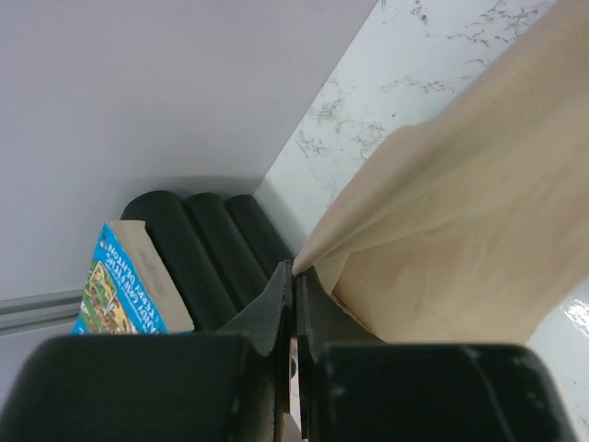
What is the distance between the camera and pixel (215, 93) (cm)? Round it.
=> 35cm.
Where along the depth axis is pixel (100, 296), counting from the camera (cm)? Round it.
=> 36cm.
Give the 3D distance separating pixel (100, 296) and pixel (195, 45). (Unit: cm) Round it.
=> 26cm.
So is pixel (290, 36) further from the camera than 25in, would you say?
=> No.
